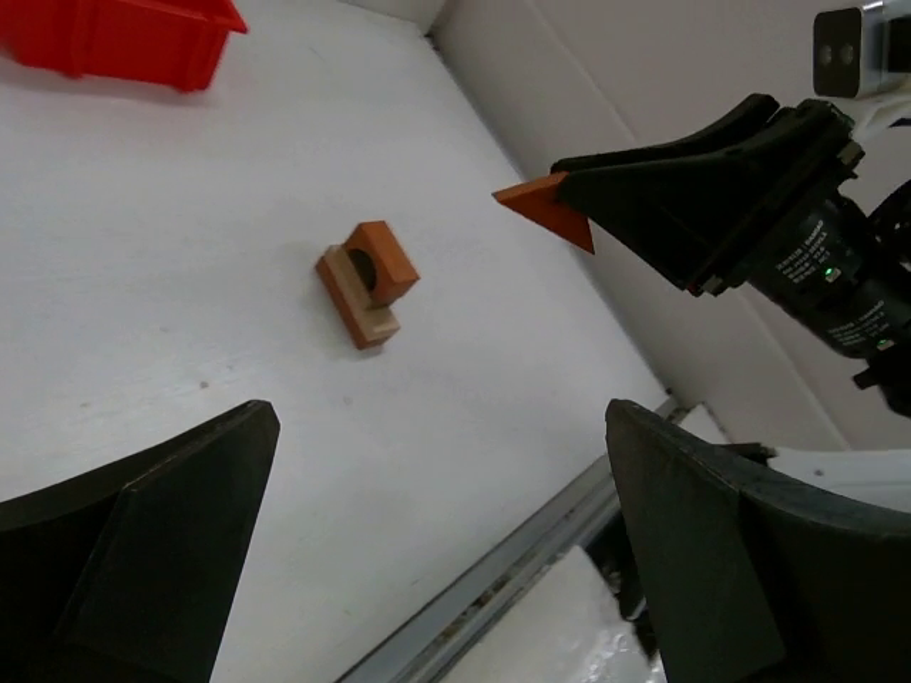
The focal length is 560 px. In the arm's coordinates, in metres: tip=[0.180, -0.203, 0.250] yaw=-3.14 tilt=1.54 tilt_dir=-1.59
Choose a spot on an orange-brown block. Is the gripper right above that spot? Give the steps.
Orange-brown block: at (396, 276)
Where the gripper would land: (203, 597)
Error right in the picture: about 0.067 m
Error up in the picture: about 0.228 m
Picture right, in the arm's axes = (cos(yaw), sin(yaw)) = (cos(-3.14), sin(-3.14)) = (-1.000, -0.002)
Picture up, in the arm's axes = (-sin(yaw), cos(yaw)) = (0.002, -1.000)
Move = error right * picture right + error up * picture up = 0.067 * (-1.000, -0.002) + 0.228 * (0.002, -1.000) = (-0.067, -0.228) m
Goal = tip + move = (0.180, -0.203) + (-0.067, -0.228) = (0.113, -0.431) m
Distance to move = sqrt((-0.067)^2 + (-0.228)^2) = 0.238 m
Lined up (within 0.02 m)? 0.238 >= 0.02, so no
